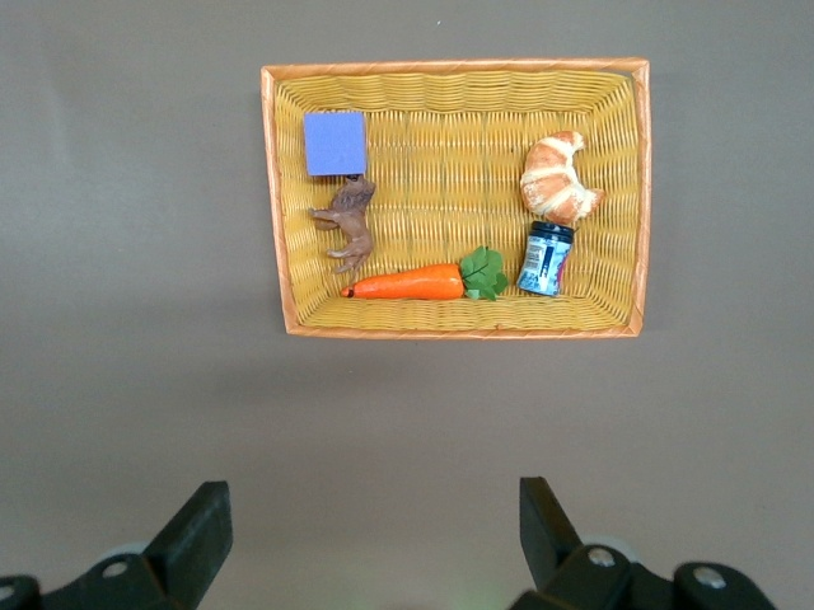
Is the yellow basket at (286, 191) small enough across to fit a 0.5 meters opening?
yes
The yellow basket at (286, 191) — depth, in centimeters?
Depth: 52 centimeters.
